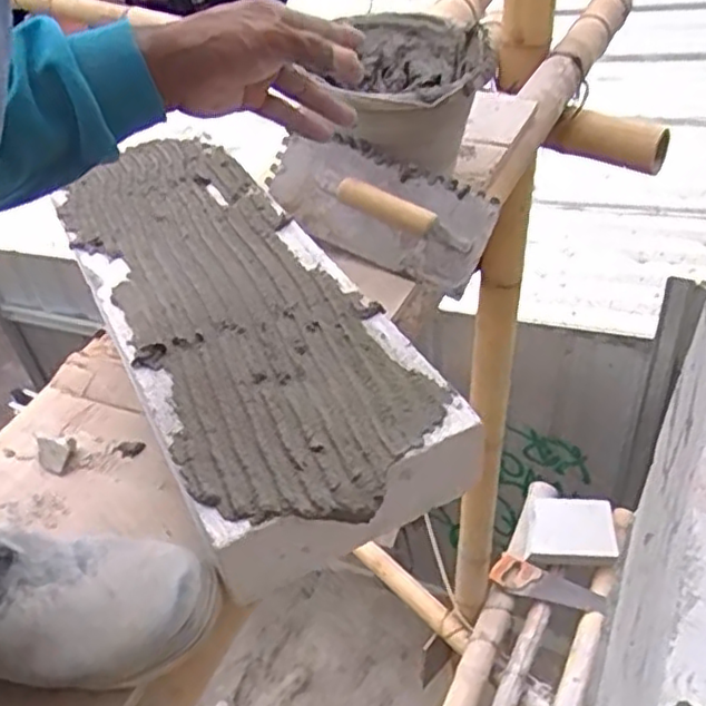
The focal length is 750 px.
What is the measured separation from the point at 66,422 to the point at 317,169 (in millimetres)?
364

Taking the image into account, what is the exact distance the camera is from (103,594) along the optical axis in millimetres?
475

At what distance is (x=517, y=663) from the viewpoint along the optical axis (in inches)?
85.02

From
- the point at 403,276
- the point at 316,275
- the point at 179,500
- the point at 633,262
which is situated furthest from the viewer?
the point at 633,262

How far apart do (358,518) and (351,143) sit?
450mm

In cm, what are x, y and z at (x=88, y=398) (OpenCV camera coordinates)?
(-23.7, 4.0, 67.0)

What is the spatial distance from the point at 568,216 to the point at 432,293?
7.074 ft

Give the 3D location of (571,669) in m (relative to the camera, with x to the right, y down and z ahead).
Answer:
(0.619, 0.896, 2.117)

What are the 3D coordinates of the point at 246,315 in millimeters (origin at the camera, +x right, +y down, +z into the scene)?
(-87, -30, 612)

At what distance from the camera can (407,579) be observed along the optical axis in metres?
2.443

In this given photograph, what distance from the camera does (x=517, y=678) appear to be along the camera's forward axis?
215.4cm

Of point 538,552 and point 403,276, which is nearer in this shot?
point 403,276

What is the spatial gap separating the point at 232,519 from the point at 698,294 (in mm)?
1923

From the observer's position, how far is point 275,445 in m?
0.502

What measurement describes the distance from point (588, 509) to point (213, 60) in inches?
82.89

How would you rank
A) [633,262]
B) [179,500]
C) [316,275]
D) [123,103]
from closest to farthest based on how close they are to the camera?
[123,103] < [179,500] < [316,275] < [633,262]

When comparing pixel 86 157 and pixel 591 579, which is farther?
pixel 591 579

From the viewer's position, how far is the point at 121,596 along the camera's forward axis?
47.1cm

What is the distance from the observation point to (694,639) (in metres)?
0.588

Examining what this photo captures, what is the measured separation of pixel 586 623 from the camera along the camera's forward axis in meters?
2.197

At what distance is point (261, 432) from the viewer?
51.3 centimetres

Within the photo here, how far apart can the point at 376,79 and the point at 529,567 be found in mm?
1764

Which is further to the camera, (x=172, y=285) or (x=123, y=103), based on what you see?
(x=172, y=285)
